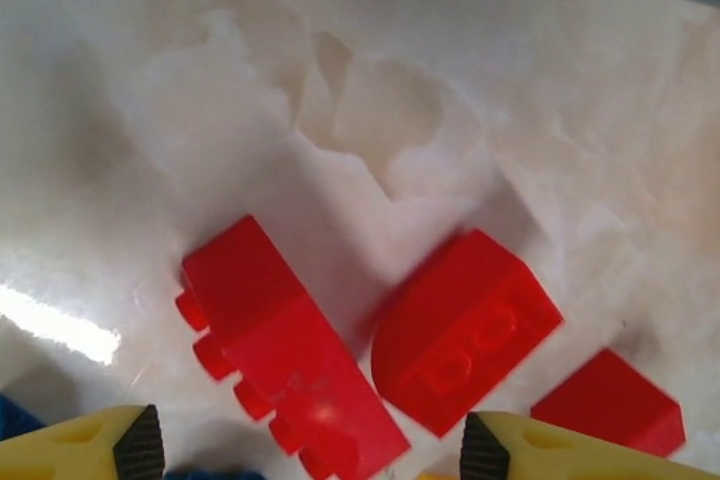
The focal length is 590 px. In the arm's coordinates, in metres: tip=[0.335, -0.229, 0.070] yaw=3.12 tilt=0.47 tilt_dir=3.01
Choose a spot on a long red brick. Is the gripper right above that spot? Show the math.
Long red brick: pixel (289, 368)
Going straight down, the gripper lands at: (264, 359)
Gap right in the picture ≈ 0.005 m
Gap up in the picture ≈ -0.004 m
Picture right, in the arm's axes = (cos(yaw), sin(yaw)) = (cos(3.12), sin(3.12)) = (-1.000, 0.022)
Picture up, in the arm's axes = (-sin(yaw), cos(yaw)) = (-0.022, -1.000)
Move = gap right × picture right + gap up × picture up = 0.005 × (-1.000, 0.022) + (-0.004) × (-0.022, -1.000) = (-0.005, 0.004) m
Target = tip + move = (0.335, -0.229) + (-0.005, 0.004) = (0.330, -0.225) m
Distance to move = √((-0.005)² + 0.004²) = 0.006 m
Lined up (within 0.02 m)? 0.006 < 0.02, so yes
